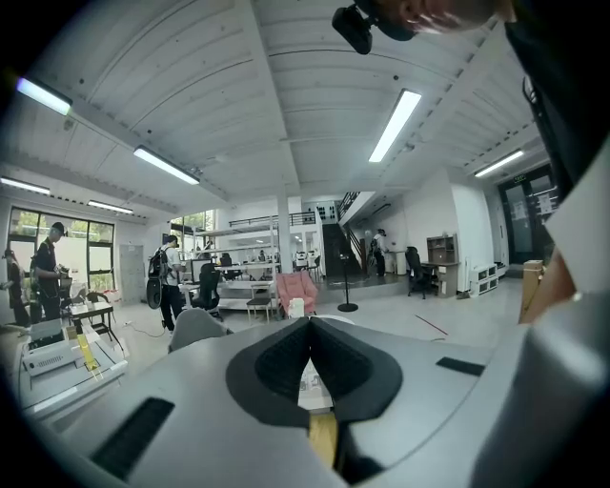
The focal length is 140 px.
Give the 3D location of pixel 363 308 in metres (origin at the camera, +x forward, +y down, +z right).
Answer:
(2.733, 1.291, 1.143)

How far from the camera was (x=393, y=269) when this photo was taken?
14.477 feet

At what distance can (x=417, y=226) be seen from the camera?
11.674 feet

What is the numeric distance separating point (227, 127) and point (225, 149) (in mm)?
456

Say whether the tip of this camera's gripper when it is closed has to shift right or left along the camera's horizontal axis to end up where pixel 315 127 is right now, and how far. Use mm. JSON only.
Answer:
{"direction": "right", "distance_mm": 101}

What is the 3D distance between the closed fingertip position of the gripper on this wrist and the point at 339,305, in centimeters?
324.1

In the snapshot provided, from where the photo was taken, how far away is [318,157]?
7.749 feet

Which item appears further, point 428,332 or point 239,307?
point 239,307

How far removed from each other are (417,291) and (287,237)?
138.10 inches

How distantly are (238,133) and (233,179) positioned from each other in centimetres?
133.4

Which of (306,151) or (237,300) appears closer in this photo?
(306,151)

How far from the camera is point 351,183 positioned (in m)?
3.26

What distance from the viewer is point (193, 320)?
92.5 cm

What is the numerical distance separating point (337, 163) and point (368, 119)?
1088 millimetres

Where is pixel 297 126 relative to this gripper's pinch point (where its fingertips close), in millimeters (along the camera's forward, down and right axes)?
(1508, -1666, -145)

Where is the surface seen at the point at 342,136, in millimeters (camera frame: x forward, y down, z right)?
(1736, -1549, 490)

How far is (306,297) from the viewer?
2.46 metres

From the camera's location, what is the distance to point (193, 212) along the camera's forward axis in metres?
3.48

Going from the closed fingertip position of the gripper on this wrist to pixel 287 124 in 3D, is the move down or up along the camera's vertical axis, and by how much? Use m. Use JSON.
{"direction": "up", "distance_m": 1.663}

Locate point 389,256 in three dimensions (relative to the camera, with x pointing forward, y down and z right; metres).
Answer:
(4.561, 0.381, 2.781)

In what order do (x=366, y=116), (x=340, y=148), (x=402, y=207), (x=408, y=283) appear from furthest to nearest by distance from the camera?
(x=402, y=207) → (x=408, y=283) → (x=340, y=148) → (x=366, y=116)

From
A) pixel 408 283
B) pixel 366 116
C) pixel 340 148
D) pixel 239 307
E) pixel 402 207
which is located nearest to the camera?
pixel 366 116

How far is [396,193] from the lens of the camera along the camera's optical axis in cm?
404.6

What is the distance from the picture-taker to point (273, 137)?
5.825 feet

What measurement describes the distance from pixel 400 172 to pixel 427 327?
311.9 cm

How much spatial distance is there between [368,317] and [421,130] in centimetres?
317.3

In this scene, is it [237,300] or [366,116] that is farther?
[237,300]
